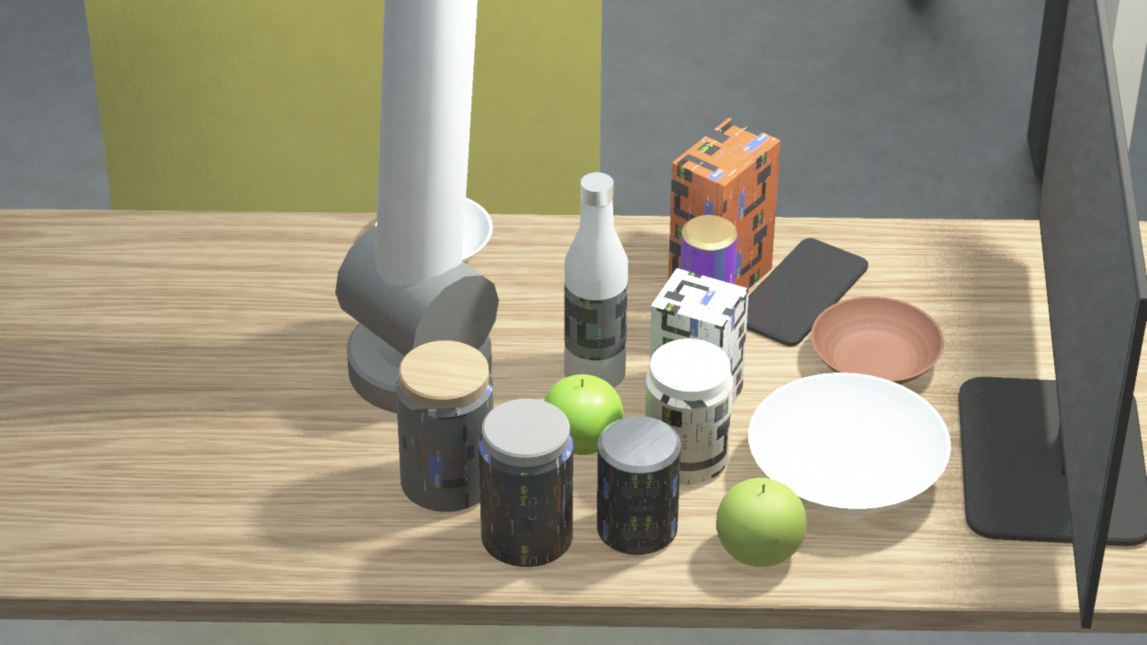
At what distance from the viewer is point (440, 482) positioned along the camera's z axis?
2435 millimetres

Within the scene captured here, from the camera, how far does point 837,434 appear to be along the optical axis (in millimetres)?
2543

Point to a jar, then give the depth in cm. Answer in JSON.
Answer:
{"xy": [526, 483], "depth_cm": 233.8}

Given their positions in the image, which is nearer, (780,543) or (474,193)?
(780,543)

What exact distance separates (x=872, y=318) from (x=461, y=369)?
475 mm

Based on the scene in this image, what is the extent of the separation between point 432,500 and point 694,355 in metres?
0.27

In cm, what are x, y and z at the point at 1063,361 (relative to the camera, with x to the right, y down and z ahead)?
(44.7, 3.6, 244.4)

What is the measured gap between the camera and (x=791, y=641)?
3550mm

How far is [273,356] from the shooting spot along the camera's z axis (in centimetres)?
263.5

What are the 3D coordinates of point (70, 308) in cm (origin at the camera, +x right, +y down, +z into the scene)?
(-50.5, -1.4, 269.2)

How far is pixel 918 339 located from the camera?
8.658ft

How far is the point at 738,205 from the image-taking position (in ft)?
8.61

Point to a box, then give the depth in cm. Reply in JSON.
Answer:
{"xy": [729, 193], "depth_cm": 259.7}

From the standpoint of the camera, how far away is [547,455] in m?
2.33

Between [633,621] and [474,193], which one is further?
[474,193]

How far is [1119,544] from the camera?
243.2 centimetres

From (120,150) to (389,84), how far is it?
148.8cm

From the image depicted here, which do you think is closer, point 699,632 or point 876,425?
point 876,425

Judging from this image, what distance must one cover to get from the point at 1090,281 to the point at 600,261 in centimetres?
46.9
